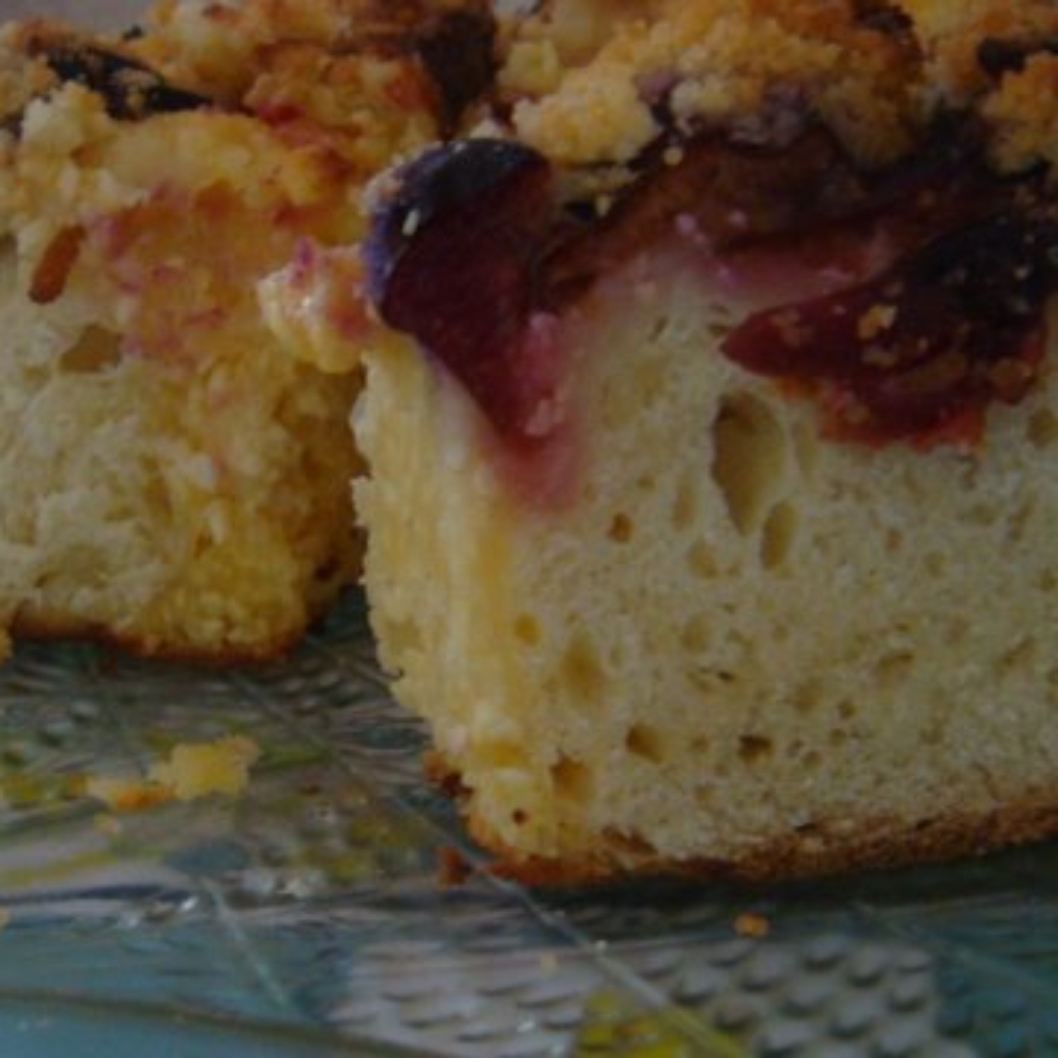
the yellow cake crumb at pixel (183,774) distance from viewpoint: 0.238 metres
depth separation the spot at pixel (745,603) to the spot at pixel (439,19): 0.054 metres
distance the yellow cake crumb at pixel (183,774) to the spot at pixel (774,765): 0.046 metres
straight-line distance the spot at pixel (745,603) to the spot at pixel (480,598): 0.018 metres
